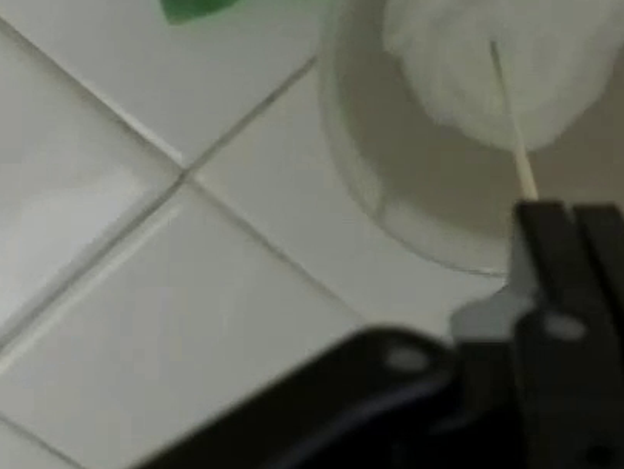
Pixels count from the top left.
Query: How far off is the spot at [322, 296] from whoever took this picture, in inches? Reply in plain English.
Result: The spot at [322, 296] appears at a camera distance of 15.4 in.
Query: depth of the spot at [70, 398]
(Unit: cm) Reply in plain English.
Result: The spot at [70, 398] sits 40.3 cm from the camera.
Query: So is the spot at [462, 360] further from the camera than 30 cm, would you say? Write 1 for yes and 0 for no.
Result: 0
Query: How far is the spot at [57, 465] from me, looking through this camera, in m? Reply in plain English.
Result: In this image, the depth of the spot at [57, 465] is roughly 0.419 m.
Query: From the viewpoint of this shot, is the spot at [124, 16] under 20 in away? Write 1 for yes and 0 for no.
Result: 1
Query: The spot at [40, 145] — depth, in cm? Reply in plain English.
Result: The spot at [40, 145] lies at roughly 34.9 cm from the camera.
